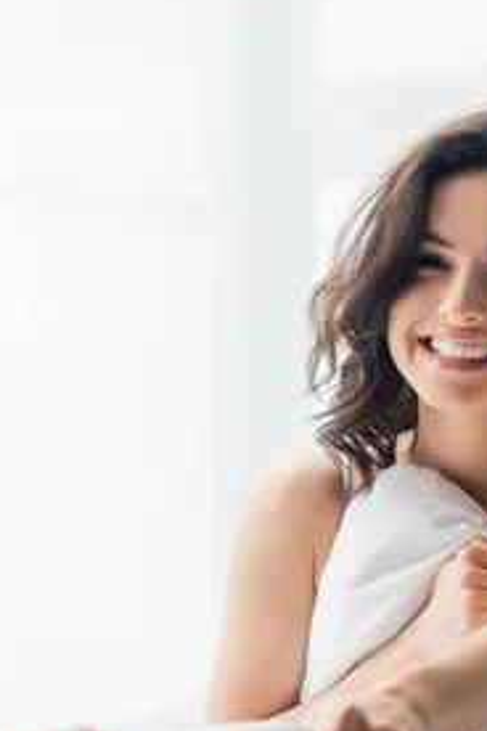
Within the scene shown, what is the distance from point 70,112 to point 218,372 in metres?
0.43

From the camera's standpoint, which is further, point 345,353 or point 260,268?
point 260,268

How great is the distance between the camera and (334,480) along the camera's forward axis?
1.59 m

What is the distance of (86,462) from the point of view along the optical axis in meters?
2.50

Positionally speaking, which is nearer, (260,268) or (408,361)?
(408,361)

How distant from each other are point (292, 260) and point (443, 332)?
118 centimetres

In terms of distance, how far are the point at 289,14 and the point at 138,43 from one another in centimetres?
24

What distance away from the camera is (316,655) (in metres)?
1.50

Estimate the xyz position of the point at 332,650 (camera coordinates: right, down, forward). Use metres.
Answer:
(0.07, 0.21, 1.48)

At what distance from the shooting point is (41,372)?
95.3 inches

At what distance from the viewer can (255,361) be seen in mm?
2651

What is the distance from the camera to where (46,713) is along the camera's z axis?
255 cm

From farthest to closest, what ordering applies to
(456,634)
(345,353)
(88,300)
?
(88,300)
(345,353)
(456,634)

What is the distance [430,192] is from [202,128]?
105 centimetres

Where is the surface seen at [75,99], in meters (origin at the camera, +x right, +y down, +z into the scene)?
(-0.20, -0.32, 2.38)

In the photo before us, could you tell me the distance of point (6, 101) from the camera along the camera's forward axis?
2.32 m

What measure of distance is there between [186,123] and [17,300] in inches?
13.1

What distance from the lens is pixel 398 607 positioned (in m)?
1.46

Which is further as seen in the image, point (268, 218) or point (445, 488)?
point (268, 218)

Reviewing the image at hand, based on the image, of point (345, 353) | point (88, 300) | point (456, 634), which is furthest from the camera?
point (88, 300)

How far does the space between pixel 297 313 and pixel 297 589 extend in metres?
1.13

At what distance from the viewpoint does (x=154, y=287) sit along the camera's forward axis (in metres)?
2.52

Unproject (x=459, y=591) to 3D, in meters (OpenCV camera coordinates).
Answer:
(0.16, 0.16, 1.42)
